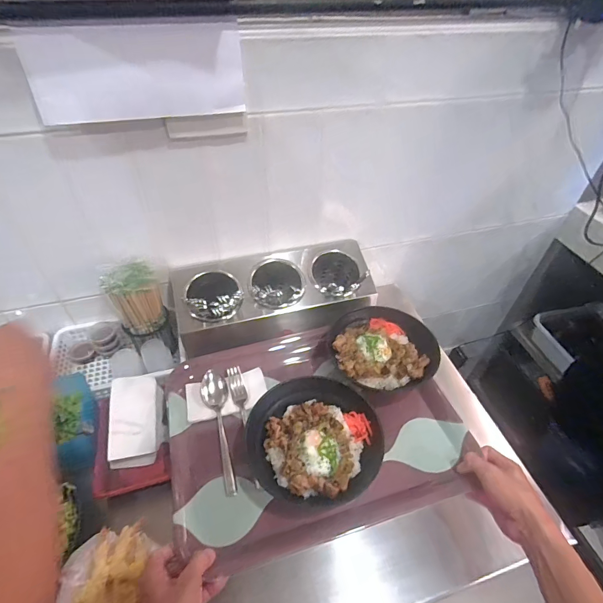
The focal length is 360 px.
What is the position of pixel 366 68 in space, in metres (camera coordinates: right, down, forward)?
(0.105, -0.374, 0.584)

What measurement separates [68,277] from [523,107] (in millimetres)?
910

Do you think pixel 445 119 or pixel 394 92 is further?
pixel 445 119

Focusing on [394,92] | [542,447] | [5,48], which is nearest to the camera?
[5,48]

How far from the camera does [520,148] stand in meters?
0.73

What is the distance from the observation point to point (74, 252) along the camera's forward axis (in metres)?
0.65

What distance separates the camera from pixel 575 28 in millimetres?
582

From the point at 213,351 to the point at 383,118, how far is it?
0.54 metres

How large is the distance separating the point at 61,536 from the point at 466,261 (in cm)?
101.6

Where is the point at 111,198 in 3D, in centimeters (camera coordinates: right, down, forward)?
(-31.6, -17.2, 60.7)

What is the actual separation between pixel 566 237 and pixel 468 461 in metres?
0.77

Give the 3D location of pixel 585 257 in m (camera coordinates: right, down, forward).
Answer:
(0.728, -0.112, 0.931)

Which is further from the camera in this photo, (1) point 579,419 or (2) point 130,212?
(1) point 579,419

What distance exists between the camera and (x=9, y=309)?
66.6cm

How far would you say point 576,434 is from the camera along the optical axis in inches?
45.97

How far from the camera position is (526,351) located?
1217mm

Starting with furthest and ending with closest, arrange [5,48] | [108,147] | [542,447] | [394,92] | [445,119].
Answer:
1. [542,447]
2. [445,119]
3. [394,92]
4. [108,147]
5. [5,48]

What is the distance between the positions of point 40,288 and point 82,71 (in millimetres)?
393

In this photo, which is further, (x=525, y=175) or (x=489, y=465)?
(x=525, y=175)

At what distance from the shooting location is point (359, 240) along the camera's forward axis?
81.9 cm

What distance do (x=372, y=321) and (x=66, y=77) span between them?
1.880ft

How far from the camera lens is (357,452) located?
1.635 feet

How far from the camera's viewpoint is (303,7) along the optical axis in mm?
506
